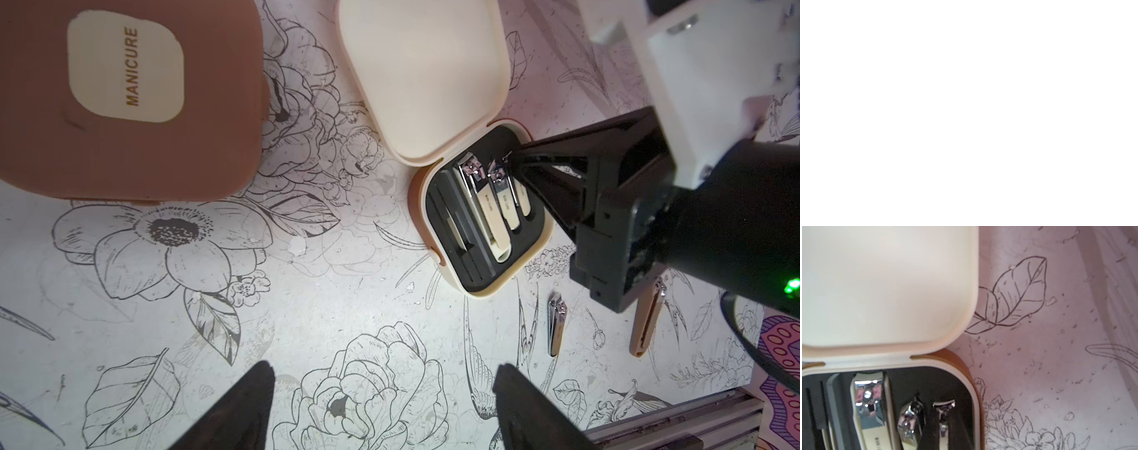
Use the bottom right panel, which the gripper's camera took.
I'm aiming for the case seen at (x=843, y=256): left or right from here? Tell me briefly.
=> To line up with the case seen at (x=843, y=256), the gripper must shift left.
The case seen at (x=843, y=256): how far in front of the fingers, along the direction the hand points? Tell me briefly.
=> The gripper's remaining advance to be level with the case seen at (x=843, y=256) is 1.3 centimeters.
